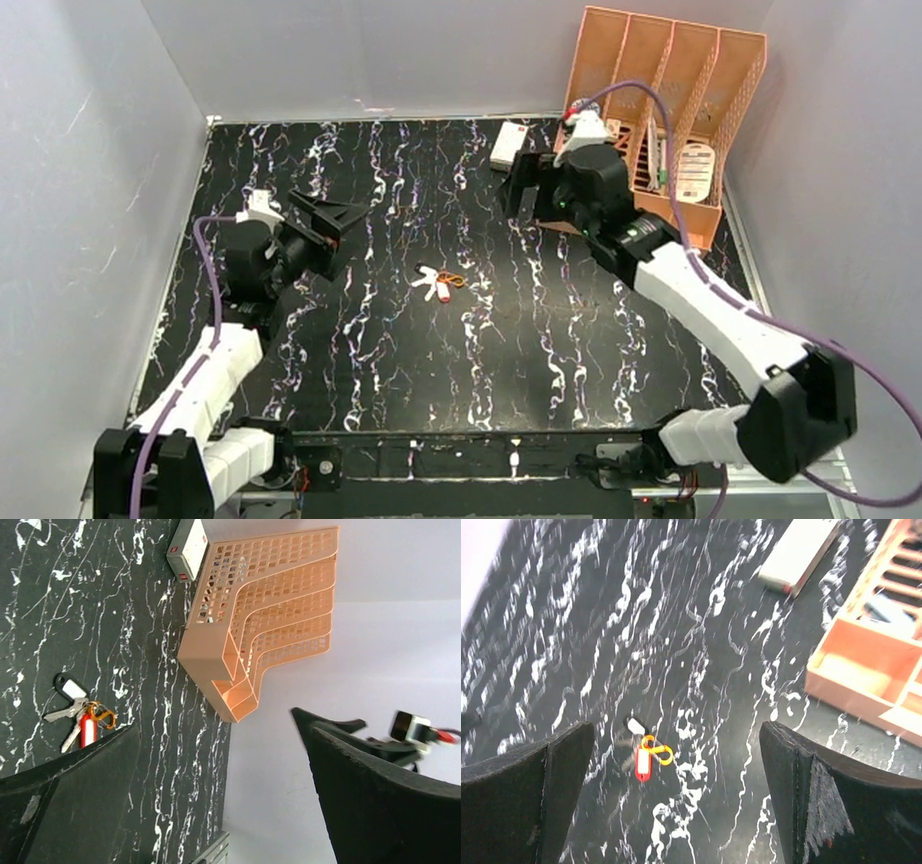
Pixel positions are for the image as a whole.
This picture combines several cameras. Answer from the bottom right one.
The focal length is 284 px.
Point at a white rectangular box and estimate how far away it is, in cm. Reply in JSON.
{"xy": [800, 552], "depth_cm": 36.7}
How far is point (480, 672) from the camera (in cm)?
56.5
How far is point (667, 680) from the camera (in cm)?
42.3
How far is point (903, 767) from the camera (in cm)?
30.3
